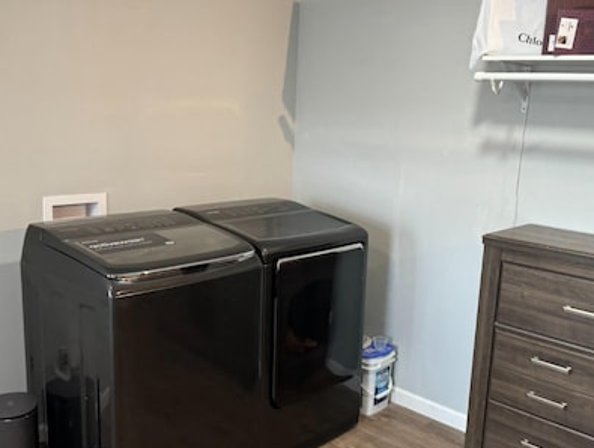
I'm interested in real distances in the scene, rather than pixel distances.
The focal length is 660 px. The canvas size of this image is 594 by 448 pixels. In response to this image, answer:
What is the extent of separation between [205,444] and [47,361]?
651mm

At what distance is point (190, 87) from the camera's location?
3.15m

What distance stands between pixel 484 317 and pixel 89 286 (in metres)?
1.45

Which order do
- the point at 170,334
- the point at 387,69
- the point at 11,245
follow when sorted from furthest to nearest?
the point at 387,69, the point at 11,245, the point at 170,334

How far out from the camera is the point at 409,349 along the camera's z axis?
3.29 meters

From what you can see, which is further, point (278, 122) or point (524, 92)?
point (278, 122)

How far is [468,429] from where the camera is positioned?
8.62ft

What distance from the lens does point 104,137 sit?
2.87 metres

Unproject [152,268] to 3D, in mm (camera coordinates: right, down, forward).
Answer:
(-464, 143, 2140)

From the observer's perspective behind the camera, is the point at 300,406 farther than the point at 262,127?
No

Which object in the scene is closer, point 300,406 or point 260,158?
point 300,406

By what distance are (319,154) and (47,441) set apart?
1.95 m

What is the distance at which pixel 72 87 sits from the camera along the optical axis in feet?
9.00

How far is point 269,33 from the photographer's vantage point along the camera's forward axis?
348 centimetres

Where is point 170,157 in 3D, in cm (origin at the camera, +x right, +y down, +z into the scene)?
(-59, -31, 313)

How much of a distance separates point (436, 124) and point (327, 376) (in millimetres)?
1258

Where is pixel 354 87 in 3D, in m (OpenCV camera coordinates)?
(0.29, -0.69, 3.39)

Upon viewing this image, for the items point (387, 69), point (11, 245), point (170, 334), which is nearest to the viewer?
point (170, 334)

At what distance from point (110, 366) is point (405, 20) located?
207cm

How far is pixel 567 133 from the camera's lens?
2.65 m

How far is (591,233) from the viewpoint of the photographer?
2605mm

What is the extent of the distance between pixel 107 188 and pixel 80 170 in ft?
0.48

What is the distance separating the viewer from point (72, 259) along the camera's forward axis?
221cm
